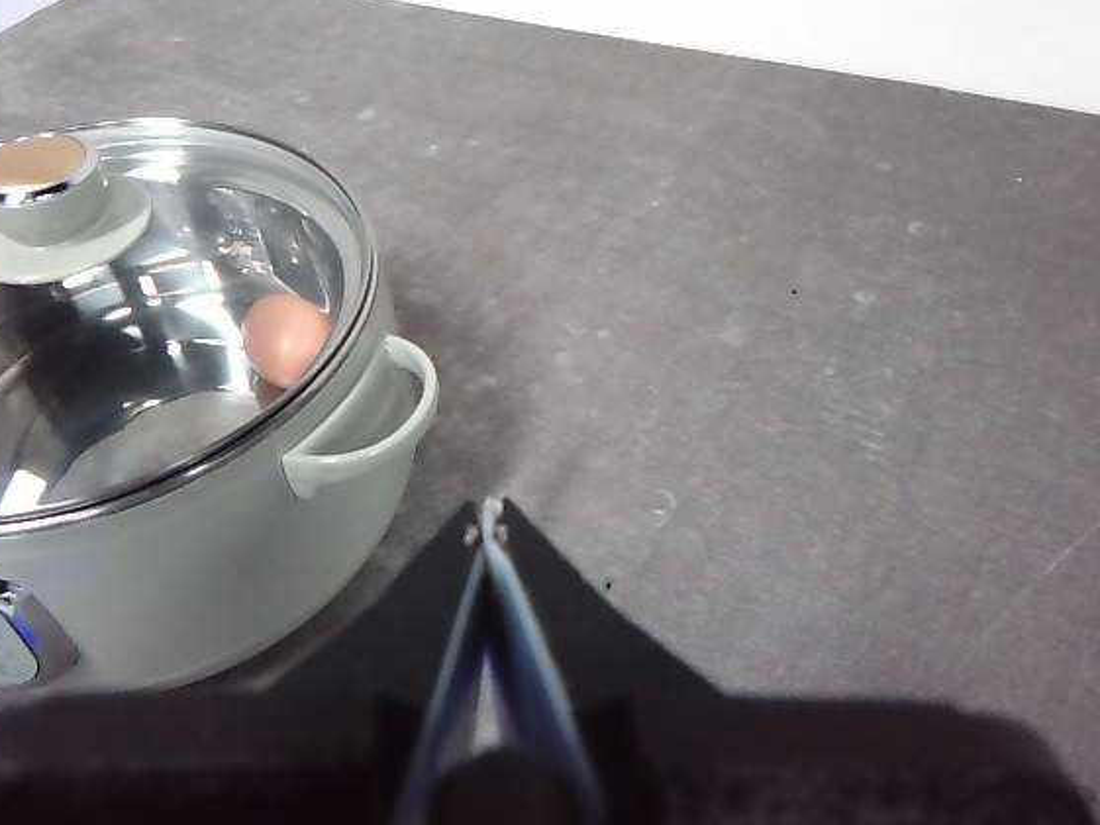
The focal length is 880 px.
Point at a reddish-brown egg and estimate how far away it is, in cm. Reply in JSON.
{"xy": [291, 336], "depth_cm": 42.4}
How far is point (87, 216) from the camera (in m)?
0.330
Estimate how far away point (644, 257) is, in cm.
57.1
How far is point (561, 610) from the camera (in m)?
0.094
